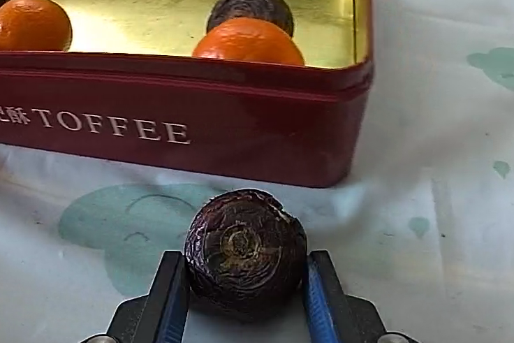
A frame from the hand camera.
1. Judging sizes from this photo as if everything were the same distance away, would you underestimate or overestimate the size of the orange @ <28, 22> relative to the dark shrivelled fruit @ <245, 249>?
underestimate
2. After turning the picture upside down, would the orange @ <28, 22> end up nearer the top edge than the dark shrivelled fruit @ <245, 249>?
no
3. Of the dark shrivelled fruit @ <245, 249> and the orange @ <28, 22>, is the dark shrivelled fruit @ <245, 249> the one that isn't nearer the camera?
no
4. After a vertical flip of this frame, where would the orange @ <28, 22> appear: left or right?
left
5. Which direction, right or left in the image, do you nudge the orange @ <28, 22> to move it nearer the dark shrivelled fruit @ <245, 249>?
right
